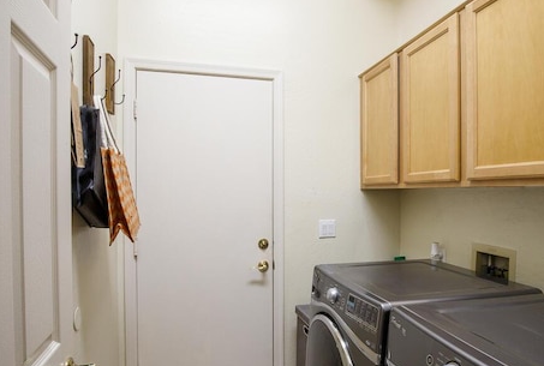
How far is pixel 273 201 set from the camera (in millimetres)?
2150

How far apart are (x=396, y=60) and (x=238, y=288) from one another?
1.60 metres

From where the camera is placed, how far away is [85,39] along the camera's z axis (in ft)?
4.27

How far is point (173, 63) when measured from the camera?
2027mm

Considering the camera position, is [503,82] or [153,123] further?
[153,123]

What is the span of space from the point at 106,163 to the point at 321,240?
4.87ft

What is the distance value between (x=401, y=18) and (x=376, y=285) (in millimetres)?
1888

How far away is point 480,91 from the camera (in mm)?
1265

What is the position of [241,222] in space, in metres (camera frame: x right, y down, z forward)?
(-0.18, 0.25, 2.11)

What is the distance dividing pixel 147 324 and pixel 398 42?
2.45 meters

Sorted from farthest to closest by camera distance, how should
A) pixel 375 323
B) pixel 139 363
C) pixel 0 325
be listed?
pixel 139 363 → pixel 375 323 → pixel 0 325

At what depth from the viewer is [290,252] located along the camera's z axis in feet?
7.11

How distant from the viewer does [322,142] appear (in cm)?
223

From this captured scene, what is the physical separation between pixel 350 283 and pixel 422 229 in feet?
3.23

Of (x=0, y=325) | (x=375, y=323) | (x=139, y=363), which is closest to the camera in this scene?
(x=0, y=325)

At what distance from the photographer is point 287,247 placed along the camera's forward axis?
7.11ft

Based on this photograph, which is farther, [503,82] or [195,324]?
[195,324]

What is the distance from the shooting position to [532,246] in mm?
1421

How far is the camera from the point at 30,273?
2.13ft

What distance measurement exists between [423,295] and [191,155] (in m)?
1.45

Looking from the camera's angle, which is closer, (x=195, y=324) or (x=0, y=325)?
(x=0, y=325)

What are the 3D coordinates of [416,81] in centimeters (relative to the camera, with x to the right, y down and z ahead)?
(71, -50, 166)

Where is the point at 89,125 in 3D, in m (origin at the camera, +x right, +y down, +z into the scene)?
(-0.59, -0.18, 1.12)
